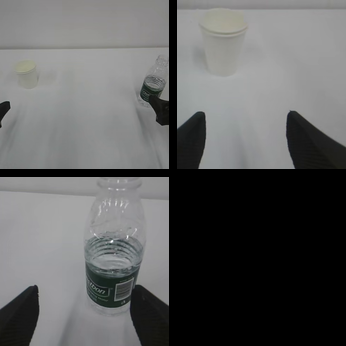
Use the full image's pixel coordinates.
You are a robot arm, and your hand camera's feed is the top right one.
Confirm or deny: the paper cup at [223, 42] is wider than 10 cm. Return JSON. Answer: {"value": false}
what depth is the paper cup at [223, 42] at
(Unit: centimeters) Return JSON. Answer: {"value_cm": 24.0}
